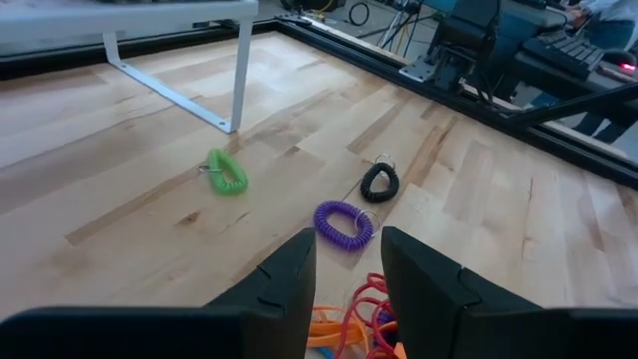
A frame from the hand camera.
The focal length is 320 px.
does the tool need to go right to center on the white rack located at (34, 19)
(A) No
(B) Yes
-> A
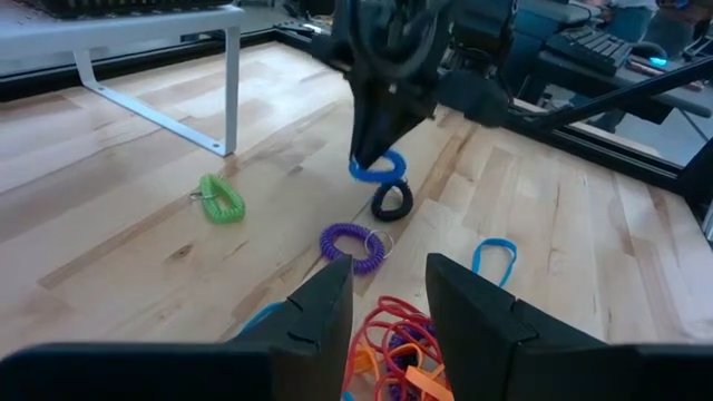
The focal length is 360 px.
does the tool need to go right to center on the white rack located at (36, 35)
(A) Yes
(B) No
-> B
